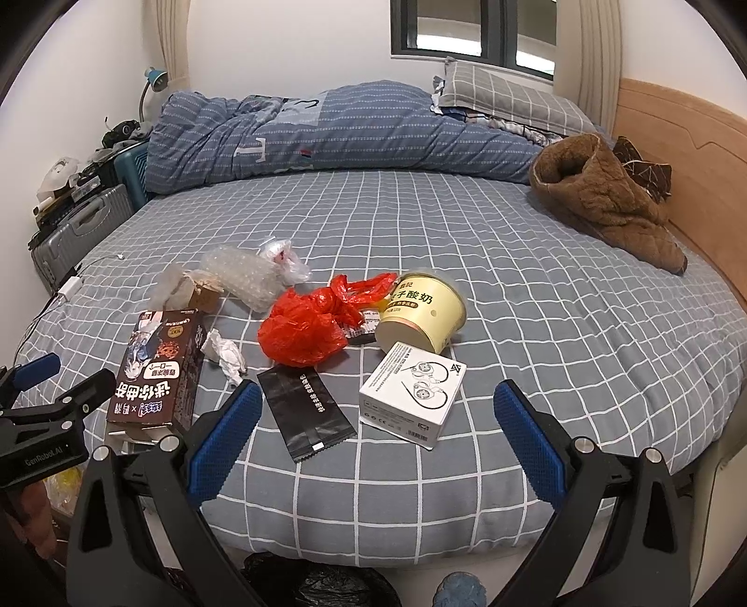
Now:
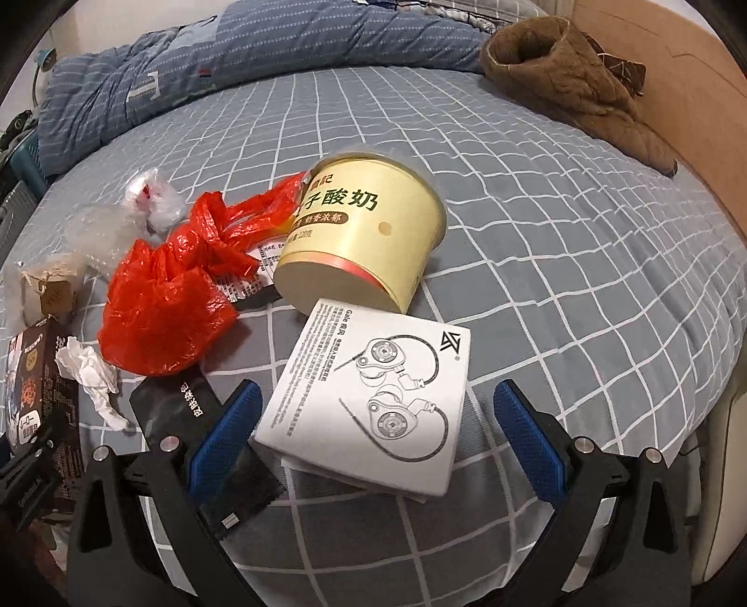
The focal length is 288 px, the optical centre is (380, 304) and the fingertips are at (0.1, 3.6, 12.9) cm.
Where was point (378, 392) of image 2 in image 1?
[419, 381]
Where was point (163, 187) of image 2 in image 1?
[292, 254]
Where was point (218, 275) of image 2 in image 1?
[338, 321]
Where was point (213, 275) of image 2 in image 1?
[336, 320]
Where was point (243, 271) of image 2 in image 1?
[356, 322]
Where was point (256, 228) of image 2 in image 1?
[363, 300]
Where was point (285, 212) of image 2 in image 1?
[380, 295]
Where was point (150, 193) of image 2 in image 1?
[283, 256]
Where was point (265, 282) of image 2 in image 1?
[363, 331]
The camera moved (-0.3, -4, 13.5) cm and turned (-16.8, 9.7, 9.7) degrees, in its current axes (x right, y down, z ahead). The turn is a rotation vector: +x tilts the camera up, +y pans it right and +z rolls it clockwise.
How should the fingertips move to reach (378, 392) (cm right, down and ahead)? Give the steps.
Same point in image 1: (419, 381)
Lens distortion: small
With the camera's turn undone = (419, 381) rotated by (16.8, -9.7, -9.7) degrees = (374, 291)
Shift in y = 291 - 392 = -101 px
Pixels from centre = 291 - 304 = -13 px
Depth = (focal length * move down - pixels from centre * move ahead) / shift = (288 * (-4) - (-13) * 13.5) / (-101) = (-1152 - (-175.5)) / (-101) = -976.5 / (-101) = 9.7 cm
Right of the camera = (x - centre x) * depth / focal length = (378 - 380) * 9.7 / 288 = -0.1 cm
Down from the camera = (y - centre y) * depth / focal length = (392 - 304) * 9.7 / 288 = 3.0 cm
From the fingertips = (right, down, depth) - fingertips = (-0.1, 3.0, 9.7) - (0.1, 3.6, 12.9) = (-0.2, -0.6, -3.2) cm
Between the fingers? maybe
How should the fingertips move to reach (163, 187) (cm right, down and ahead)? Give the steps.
Same point in image 1: (292, 254)
Lens distortion: too large to triangulate
Depth: about 18.9 cm
Right of the camera: about -19.7 cm
Down from the camera: about -10.6 cm
From the fingertips = (right, down, depth) - fingertips = (-19.7, -10.6, 18.9) - (0.1, 3.6, 12.9) = (-19.8, -14.2, 6.0) cm
Between the fingers? no
